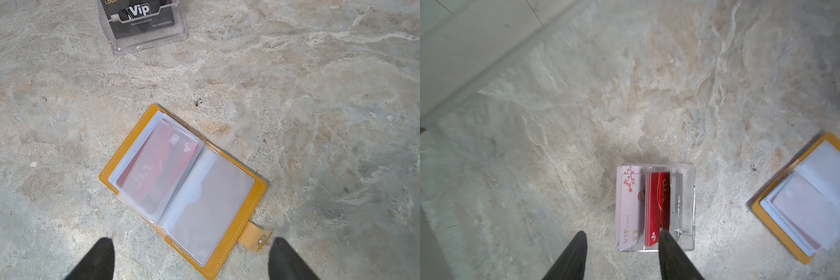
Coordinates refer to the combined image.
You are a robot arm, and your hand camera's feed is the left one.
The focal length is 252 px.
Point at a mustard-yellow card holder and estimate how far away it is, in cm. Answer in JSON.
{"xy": [259, 185], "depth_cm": 26.3}
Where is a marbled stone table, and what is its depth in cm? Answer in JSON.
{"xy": [346, 61], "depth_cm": 30.0}
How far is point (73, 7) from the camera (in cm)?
40.2
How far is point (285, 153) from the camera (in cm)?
27.6
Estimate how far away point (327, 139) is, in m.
0.274
